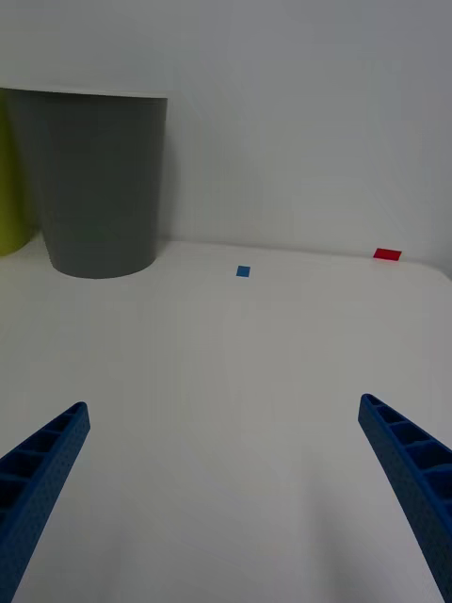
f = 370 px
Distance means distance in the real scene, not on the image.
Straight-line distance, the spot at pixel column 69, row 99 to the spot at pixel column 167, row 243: 292 mm.
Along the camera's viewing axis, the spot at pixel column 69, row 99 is 406 mm out.
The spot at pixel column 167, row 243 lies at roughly 663 mm from the camera.
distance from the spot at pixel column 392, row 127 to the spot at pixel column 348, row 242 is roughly 180 mm
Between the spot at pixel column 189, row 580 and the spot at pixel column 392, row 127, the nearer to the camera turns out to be the spot at pixel column 189, row 580.
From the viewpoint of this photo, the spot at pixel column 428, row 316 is 463 mm away.
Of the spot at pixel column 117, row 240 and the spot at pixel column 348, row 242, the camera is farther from the spot at pixel column 348, row 242.
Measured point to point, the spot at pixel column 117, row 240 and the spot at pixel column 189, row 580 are 411 mm apart.
